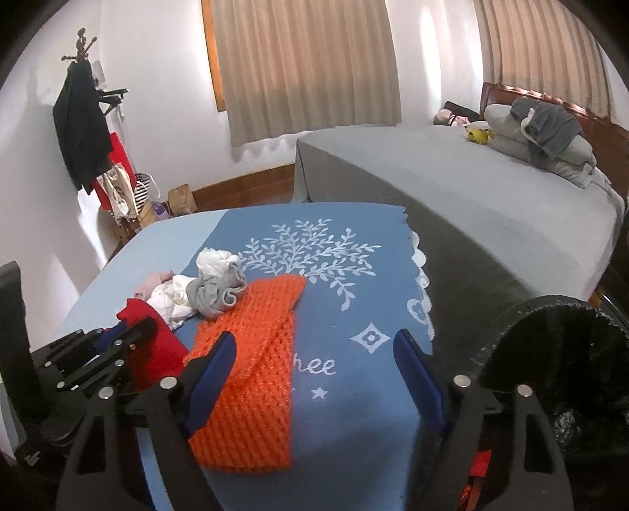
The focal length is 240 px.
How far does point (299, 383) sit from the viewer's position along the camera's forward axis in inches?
7.02

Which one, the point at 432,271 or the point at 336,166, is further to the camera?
the point at 336,166

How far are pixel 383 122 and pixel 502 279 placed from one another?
2236 mm

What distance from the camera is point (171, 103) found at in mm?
1395

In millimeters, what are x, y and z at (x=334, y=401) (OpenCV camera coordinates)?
(15, 101, 163)

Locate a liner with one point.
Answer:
(570, 374)

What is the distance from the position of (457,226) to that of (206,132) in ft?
6.681

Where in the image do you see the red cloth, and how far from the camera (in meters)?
(157,346), 0.169 meters

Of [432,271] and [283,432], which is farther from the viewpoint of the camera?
[432,271]

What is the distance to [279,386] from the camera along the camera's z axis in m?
0.162

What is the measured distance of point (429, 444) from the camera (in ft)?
0.375

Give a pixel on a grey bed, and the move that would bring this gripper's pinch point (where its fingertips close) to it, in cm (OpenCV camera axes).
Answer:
(472, 197), offset (39.6, -21.6, 37.0)

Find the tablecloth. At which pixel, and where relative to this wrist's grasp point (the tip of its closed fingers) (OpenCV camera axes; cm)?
(354, 413), offset (2.7, 7.0, 2.4)

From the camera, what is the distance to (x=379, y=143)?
3.423 ft

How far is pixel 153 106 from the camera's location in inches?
52.73

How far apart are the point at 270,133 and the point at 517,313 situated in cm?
210.5

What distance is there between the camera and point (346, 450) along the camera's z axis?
131mm

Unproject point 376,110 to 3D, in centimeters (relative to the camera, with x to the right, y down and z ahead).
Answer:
(58.4, -151.9, 192.2)

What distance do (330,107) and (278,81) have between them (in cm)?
52.5

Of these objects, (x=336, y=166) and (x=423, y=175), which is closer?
(x=423, y=175)

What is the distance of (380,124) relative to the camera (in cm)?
202.1

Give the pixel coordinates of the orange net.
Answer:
(252, 377)
